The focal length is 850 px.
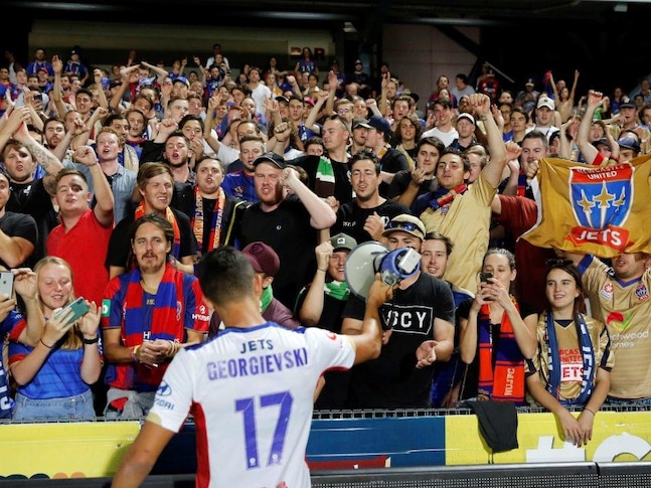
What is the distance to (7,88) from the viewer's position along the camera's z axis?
1555 cm

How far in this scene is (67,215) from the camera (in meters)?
6.42

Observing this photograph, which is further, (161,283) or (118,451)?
(161,283)

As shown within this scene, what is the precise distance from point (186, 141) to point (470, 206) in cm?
268

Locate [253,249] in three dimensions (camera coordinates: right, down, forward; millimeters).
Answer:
(-483, 34, 5706)

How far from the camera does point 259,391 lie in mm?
3446

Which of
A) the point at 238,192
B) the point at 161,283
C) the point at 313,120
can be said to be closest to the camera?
the point at 161,283

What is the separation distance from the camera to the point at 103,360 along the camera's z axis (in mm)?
5601

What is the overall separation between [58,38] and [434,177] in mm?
20555

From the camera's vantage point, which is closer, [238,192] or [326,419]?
[326,419]

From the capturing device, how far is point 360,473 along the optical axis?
449 centimetres

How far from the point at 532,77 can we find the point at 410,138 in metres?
14.8

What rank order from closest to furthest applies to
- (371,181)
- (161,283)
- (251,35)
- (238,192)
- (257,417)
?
(257,417)
(161,283)
(371,181)
(238,192)
(251,35)

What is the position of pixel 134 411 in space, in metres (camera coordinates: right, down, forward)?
(-1.19, 1.04, 5.36)

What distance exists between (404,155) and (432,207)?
169 centimetres

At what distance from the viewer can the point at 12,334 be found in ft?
17.1

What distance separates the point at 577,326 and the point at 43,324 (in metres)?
3.35

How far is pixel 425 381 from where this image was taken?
5583 mm

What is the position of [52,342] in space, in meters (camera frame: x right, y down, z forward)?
(-1.57, 0.57, 4.95)

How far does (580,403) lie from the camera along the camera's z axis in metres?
5.30

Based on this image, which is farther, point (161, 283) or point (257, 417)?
point (161, 283)

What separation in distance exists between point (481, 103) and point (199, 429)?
14.5 feet

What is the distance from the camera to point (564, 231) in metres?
7.21
